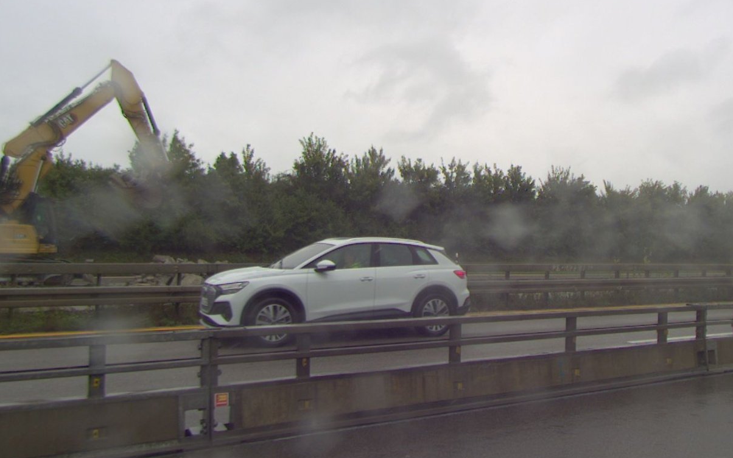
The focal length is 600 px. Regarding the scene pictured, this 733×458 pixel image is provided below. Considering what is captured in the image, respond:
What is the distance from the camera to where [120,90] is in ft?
79.0

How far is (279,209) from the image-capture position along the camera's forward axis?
1536 inches

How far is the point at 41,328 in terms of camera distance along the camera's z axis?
1077cm

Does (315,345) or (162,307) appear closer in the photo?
(315,345)

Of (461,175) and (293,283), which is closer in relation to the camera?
(293,283)

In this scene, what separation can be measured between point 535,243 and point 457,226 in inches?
300

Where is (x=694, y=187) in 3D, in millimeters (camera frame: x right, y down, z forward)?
(32698, -4068, 56697)

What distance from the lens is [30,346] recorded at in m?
8.66

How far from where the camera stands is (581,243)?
49.3 meters

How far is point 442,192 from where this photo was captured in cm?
4503

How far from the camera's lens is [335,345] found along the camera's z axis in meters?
9.09

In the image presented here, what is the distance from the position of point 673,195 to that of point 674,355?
5371 centimetres

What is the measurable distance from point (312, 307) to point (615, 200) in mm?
48896

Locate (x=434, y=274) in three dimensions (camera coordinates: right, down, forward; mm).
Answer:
(1173, 748, 10120)

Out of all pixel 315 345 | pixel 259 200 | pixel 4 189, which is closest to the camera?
pixel 315 345

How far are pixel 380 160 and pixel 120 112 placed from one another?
21795 millimetres

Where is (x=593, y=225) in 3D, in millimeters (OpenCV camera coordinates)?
(19745, -286, 50295)

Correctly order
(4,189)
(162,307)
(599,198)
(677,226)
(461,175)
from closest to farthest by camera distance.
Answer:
1. (162,307)
2. (4,189)
3. (461,175)
4. (599,198)
5. (677,226)

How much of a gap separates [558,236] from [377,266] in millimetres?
41621

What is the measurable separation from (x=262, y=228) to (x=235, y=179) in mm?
3384

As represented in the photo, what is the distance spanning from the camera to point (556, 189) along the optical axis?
48.9 metres

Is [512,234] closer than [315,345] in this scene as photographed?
No

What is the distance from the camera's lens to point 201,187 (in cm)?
3856
